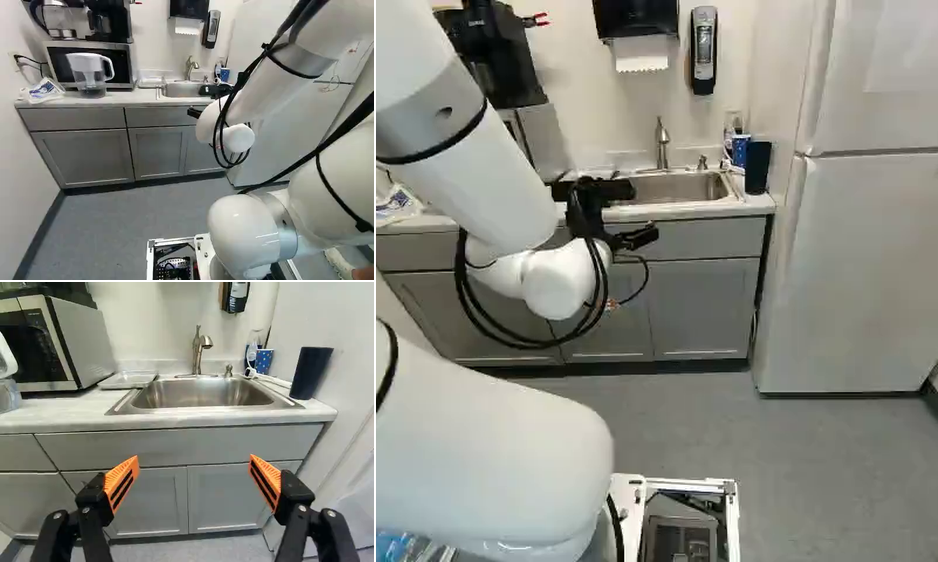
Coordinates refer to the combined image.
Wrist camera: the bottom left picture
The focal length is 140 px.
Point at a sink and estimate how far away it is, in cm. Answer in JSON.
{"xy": [199, 394], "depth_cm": 84.3}
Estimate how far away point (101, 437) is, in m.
0.421
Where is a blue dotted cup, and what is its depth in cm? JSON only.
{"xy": [262, 361], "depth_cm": 75.4}
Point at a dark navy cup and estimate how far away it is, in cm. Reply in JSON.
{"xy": [311, 374], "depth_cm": 45.8}
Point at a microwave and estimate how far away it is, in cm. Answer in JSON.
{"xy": [42, 343], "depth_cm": 44.9}
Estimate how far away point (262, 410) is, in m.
0.440
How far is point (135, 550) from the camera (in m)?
0.808
